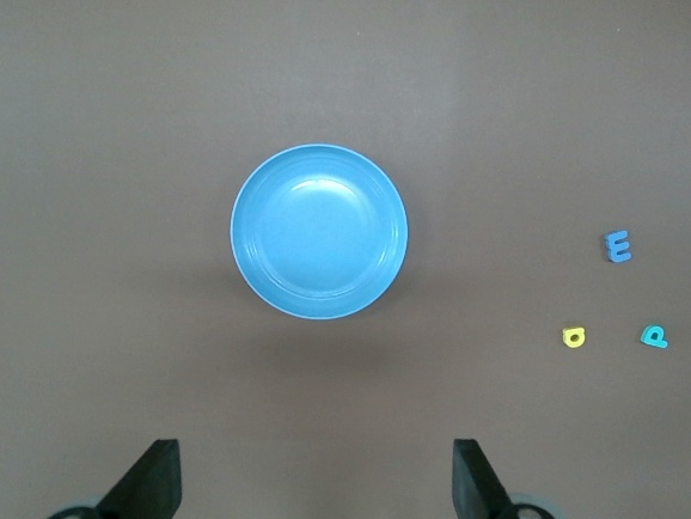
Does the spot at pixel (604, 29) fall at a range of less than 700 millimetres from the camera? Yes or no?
Yes

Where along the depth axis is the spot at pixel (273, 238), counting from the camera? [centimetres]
Estimated at 53.4 centimetres.

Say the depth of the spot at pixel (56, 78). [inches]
That's 20.0 inches.

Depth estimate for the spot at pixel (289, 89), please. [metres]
Looks like 0.515 metres.

